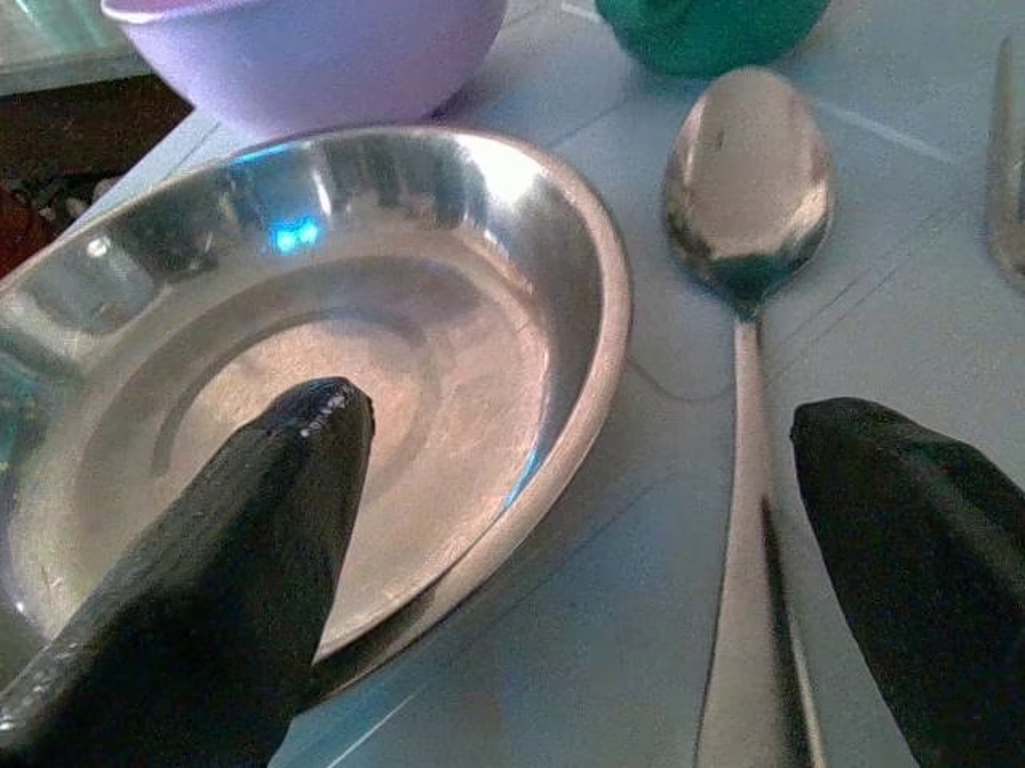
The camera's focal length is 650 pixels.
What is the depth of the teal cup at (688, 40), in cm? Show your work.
Actual size ≈ 6.1 cm
Endpoints: (619, 40), (804, 40)
Size in the image = 804 - 619 = 185 px
Distance from the camera = focal length * actual size / size in the image = 650 * 6.1 / 185 = 21.4 cm
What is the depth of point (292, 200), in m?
0.19
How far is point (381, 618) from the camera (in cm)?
9.0
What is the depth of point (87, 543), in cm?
14.0
